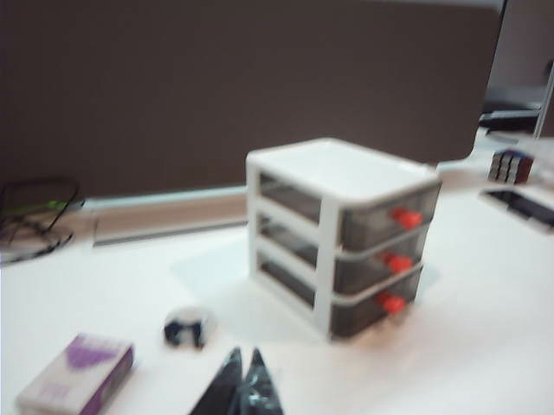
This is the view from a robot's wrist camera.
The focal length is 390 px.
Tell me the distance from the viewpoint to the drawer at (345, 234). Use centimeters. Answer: It's 33.6 centimeters away.
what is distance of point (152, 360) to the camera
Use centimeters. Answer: Approximately 35.8 centimeters.
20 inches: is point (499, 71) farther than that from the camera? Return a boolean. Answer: true
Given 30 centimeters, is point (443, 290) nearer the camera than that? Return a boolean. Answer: false
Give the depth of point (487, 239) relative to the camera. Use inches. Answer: 23.0 inches, roughly.
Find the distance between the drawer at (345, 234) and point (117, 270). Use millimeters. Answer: Somewhere around 311 millimeters.
